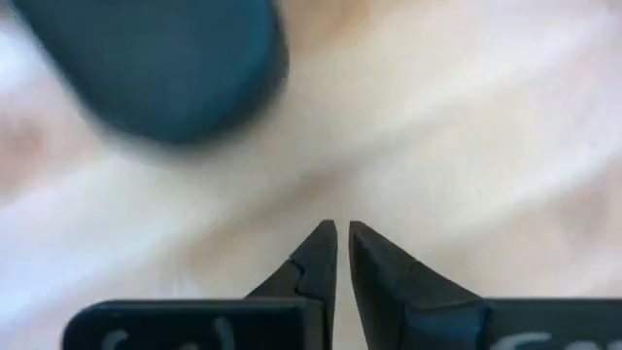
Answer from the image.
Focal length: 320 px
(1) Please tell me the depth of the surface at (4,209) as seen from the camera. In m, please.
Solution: 0.124
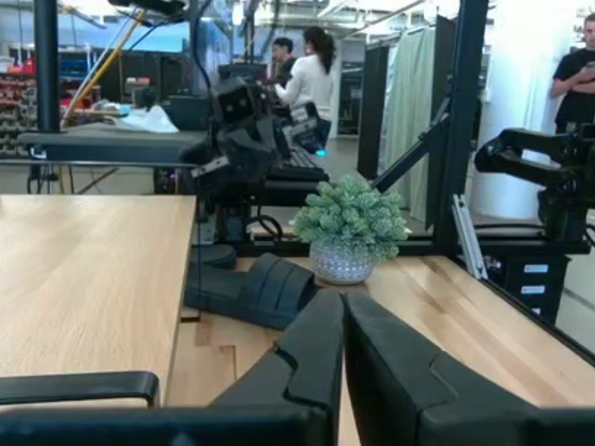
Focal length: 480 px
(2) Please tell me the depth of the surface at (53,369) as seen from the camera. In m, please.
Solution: 0.178
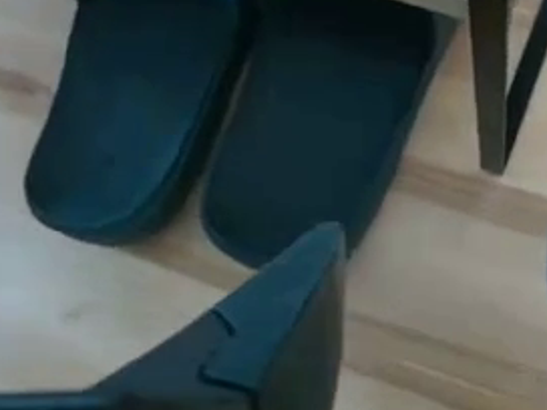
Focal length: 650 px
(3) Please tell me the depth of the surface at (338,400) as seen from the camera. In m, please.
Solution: 0.289
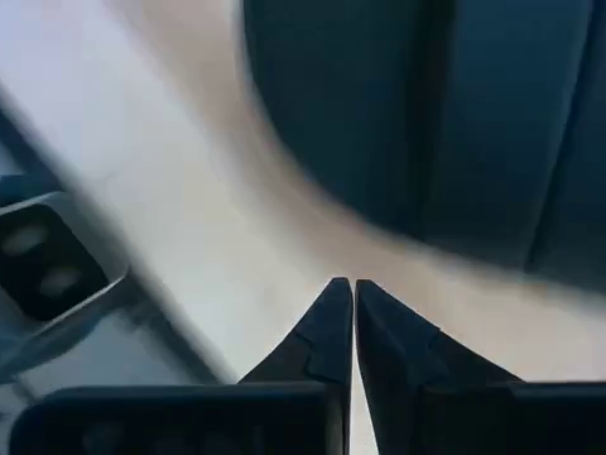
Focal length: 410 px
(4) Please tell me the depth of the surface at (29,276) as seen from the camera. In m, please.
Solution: 0.143
